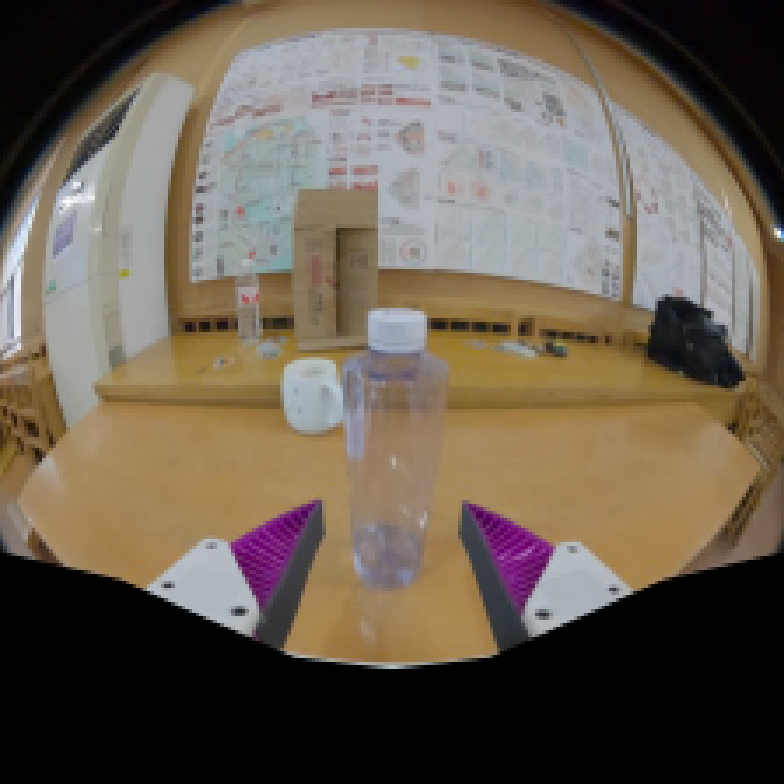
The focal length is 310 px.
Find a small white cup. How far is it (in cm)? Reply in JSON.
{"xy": [313, 397], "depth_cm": 43.2}
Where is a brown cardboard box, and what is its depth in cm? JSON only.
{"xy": [337, 232], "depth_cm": 71.8}
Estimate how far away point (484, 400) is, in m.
0.568
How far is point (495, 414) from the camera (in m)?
0.554
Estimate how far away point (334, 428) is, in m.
0.484
